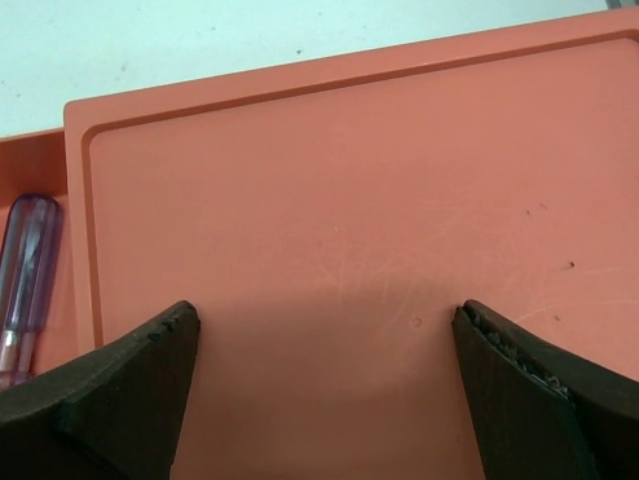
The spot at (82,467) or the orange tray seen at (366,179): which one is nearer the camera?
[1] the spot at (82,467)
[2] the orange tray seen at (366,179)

1

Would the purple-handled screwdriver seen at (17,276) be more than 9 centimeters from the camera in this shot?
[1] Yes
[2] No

1

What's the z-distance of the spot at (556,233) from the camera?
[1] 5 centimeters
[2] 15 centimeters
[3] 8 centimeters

2

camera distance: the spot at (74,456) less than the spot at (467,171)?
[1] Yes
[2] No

1

